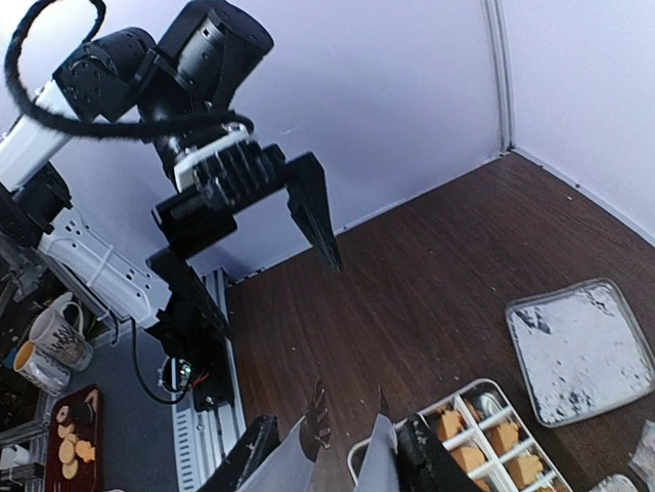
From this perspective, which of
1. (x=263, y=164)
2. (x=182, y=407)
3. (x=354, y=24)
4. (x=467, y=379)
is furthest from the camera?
(x=354, y=24)

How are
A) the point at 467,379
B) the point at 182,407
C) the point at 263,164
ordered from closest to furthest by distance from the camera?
the point at 263,164
the point at 467,379
the point at 182,407

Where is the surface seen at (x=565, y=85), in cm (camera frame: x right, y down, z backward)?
(43.0, -29.0, -49.7)

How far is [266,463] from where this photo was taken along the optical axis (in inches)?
2.66

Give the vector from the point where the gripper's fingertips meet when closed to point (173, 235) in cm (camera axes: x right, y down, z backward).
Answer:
(-11.2, -6.0, -13.3)

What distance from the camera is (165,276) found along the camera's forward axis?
20.5 centimetres

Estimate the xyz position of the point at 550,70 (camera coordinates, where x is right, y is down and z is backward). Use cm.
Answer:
(41.3, -32.7, -51.4)

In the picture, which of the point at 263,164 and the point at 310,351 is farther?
the point at 310,351

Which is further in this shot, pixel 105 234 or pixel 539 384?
pixel 105 234

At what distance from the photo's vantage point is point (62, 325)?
561 mm

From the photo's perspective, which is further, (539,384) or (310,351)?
(310,351)

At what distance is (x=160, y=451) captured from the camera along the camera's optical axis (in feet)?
1.402

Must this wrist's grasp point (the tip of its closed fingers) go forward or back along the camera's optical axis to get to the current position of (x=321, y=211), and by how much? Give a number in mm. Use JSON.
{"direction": "forward", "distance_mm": 153}

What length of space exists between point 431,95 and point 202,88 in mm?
540

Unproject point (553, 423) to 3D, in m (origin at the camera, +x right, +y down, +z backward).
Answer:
(0.255, 0.209, -0.308)

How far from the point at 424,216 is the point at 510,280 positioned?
0.217 meters

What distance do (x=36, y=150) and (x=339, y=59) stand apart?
1.574 feet

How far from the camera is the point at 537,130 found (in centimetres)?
63.1

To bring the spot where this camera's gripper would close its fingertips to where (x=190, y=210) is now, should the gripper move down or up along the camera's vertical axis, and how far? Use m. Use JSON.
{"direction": "up", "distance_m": 0.076}

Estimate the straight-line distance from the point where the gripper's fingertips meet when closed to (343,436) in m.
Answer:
0.353

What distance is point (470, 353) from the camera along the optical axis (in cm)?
42.0

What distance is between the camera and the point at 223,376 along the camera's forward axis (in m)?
0.497

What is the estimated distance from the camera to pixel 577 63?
17.37 inches

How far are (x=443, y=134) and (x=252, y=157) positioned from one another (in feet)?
2.073

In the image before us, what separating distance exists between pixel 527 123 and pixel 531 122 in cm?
1.7

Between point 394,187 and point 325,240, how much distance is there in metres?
0.503

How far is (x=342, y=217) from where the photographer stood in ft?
2.363
